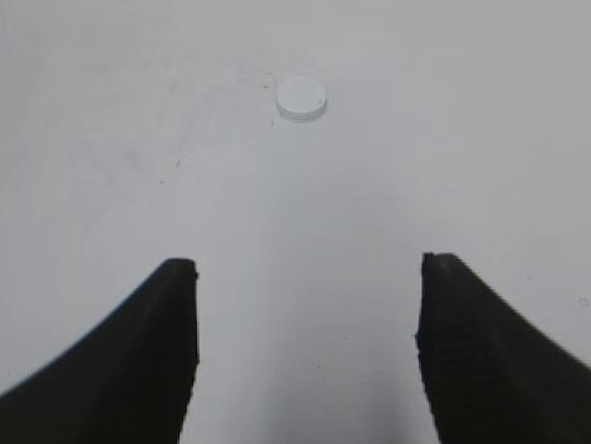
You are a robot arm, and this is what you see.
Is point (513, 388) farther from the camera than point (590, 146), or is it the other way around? Point (590, 146).
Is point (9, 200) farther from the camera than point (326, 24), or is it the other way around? Point (326, 24).
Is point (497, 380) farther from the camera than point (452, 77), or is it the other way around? Point (452, 77).
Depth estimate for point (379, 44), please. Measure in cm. About 50 centimetres.
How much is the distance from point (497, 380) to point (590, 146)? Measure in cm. About 41 centimetres.
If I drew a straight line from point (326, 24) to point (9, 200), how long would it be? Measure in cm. About 28 centimetres.
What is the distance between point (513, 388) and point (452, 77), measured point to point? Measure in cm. About 43 centimetres.
